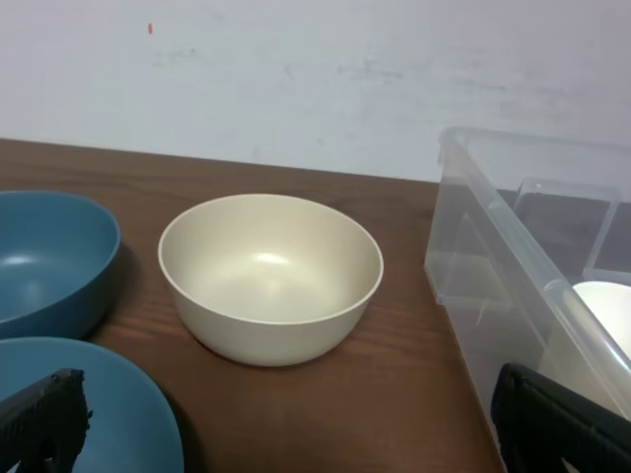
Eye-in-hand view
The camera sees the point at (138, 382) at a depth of 20 cm.
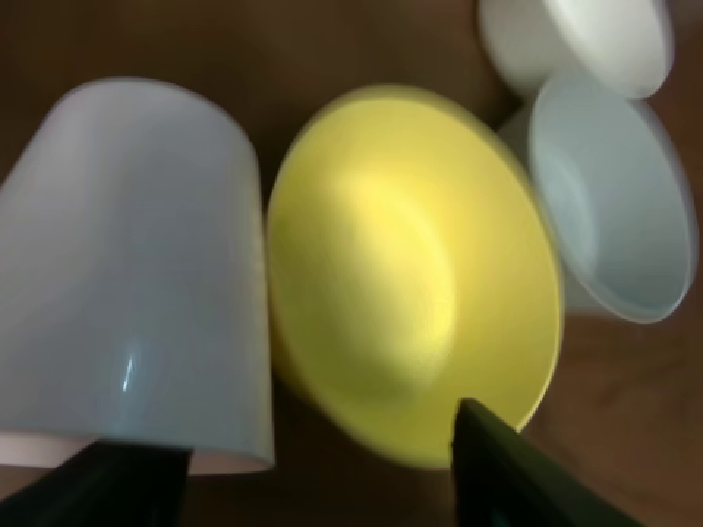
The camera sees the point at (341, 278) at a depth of 19 cm.
